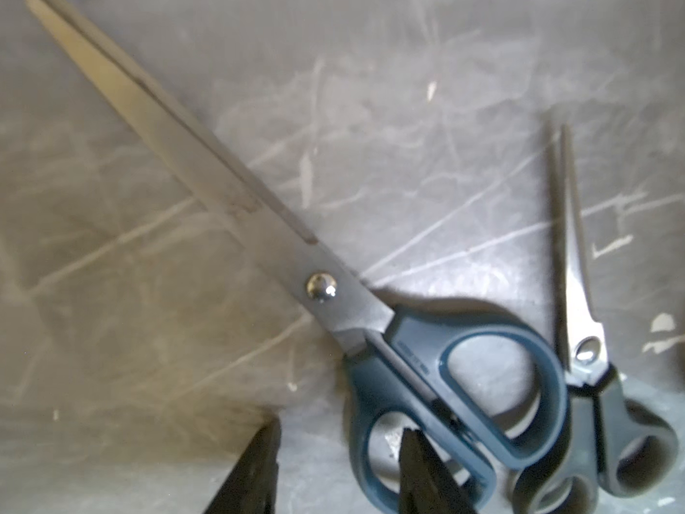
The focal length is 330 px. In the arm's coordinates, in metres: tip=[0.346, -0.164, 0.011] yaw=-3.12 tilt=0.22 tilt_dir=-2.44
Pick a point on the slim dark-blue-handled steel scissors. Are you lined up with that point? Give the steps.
Slim dark-blue-handled steel scissors: at (396, 345)
Going straight down, the gripper lands at: (332, 438)
Offset right in the picture ≈ 0.016 m
Offset up in the picture ≈ 0.032 m
Picture right, in the arm's axes = (cos(yaw), sin(yaw)) = (cos(-3.12), sin(-3.12)) = (-1.000, -0.022)
Picture up, in the arm's axes = (-sin(yaw), cos(yaw)) = (0.022, -1.000)
Move = offset right × picture right + offset up × picture up = 0.016 × (-1.000, -0.022) + 0.032 × (0.022, -1.000) = (-0.015, -0.032) m
Goal = tip + move = (0.346, -0.164) + (-0.015, -0.032) = (0.331, -0.196) m
Length of the move = √((-0.015)² + (-0.032)²) = 0.035 m
Lined up (within 0.02 m)? 0.035 ≥ 0.02, so no
